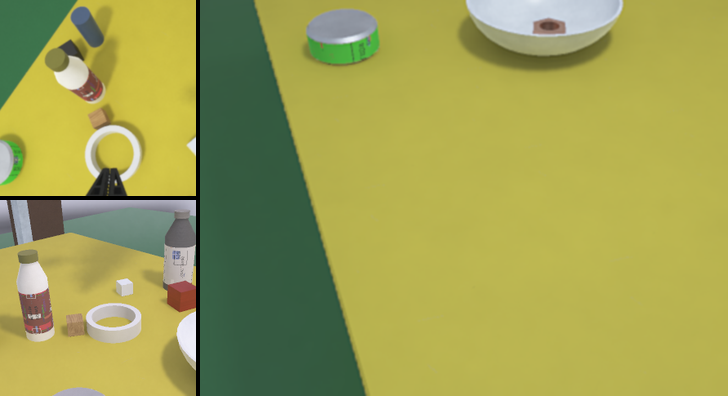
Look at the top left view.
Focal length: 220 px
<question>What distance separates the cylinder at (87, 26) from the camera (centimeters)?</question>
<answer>approx. 39.7 centimeters</answer>
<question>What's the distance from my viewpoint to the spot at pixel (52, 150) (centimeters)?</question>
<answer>approx. 42.8 centimeters</answer>
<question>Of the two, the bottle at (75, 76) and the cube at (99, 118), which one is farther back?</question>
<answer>the cube</answer>
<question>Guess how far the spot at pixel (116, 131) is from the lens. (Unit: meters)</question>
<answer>approx. 0.371 meters</answer>
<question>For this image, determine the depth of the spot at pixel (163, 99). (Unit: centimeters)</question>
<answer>approx. 38.2 centimeters</answer>
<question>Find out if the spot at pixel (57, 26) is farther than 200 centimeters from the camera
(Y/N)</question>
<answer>N</answer>
